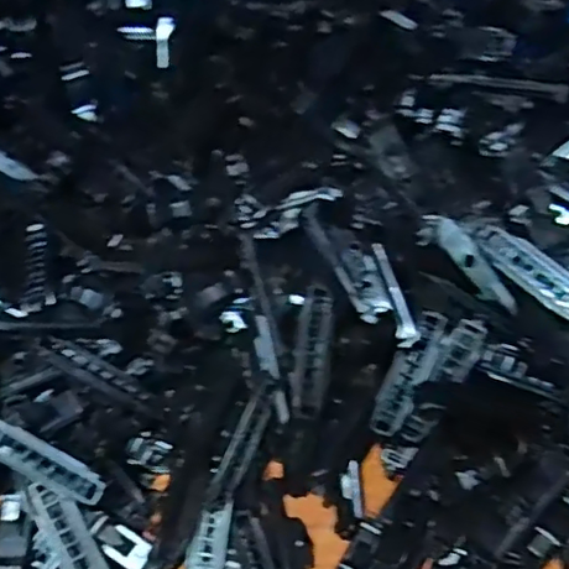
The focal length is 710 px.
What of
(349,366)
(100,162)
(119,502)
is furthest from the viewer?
(100,162)

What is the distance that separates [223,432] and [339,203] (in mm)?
153

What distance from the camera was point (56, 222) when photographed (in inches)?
17.15

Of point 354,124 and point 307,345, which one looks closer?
point 307,345

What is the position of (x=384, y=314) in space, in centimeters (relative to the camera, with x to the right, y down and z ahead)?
(5.6, 1.8, 40.8)

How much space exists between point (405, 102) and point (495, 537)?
9.70 inches

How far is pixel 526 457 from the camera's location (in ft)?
1.268

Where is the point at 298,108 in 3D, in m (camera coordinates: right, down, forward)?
(0.008, -0.107, 0.463)

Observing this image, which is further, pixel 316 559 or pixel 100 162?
pixel 100 162

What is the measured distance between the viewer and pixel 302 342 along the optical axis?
1.311ft

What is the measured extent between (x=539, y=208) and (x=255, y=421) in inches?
7.59

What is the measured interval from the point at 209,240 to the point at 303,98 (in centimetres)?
11.7

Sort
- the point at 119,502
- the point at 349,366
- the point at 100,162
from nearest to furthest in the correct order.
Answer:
the point at 119,502
the point at 349,366
the point at 100,162

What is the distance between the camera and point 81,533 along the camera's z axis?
1.164ft

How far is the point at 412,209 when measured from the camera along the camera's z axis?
41.6 centimetres

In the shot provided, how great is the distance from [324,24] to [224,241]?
0.193 meters

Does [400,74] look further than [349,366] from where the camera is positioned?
Yes

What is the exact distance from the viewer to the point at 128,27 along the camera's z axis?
0.584m

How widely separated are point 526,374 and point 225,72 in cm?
27.9

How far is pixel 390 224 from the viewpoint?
1.362ft

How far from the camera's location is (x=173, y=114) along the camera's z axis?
19.10 inches

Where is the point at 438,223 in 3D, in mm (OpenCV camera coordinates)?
(86, -32, 412)

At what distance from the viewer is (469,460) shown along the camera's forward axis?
0.394 metres
